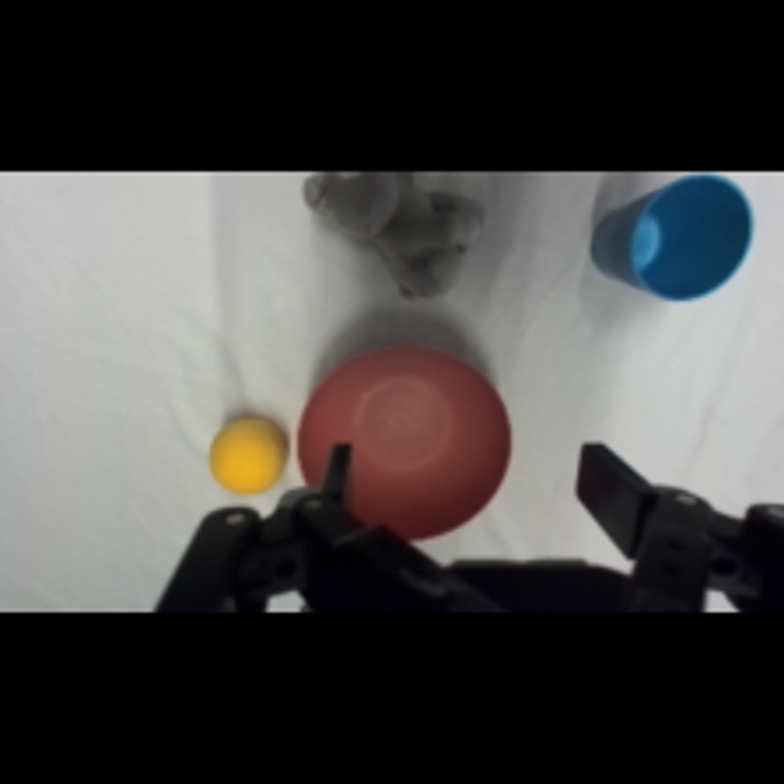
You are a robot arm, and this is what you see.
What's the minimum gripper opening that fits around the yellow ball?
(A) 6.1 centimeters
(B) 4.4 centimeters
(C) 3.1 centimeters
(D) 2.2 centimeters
(A)
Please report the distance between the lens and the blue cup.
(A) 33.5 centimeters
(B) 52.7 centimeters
(A)
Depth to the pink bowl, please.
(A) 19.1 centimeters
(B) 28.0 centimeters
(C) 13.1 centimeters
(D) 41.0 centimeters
(D)
